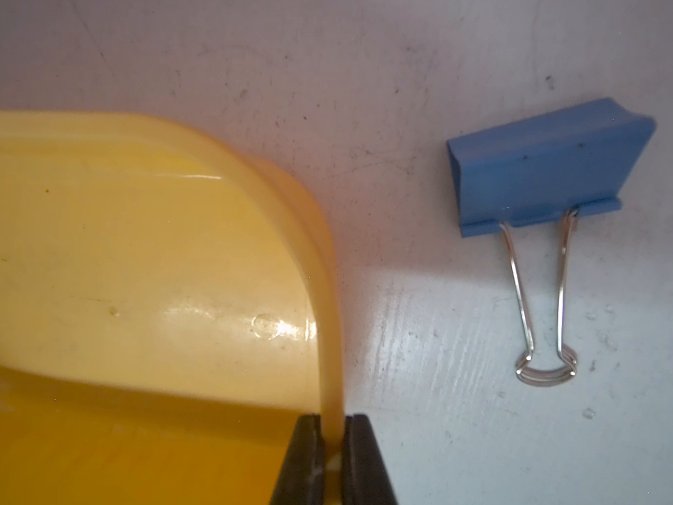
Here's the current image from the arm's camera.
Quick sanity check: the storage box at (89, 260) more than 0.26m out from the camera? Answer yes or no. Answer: no
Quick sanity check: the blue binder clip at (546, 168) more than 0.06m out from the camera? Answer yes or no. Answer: yes
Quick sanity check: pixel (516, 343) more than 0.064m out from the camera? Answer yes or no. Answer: yes
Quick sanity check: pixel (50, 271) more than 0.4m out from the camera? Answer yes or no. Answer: no
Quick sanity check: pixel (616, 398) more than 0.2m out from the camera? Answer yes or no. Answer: no
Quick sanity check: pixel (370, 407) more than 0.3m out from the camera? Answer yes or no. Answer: no
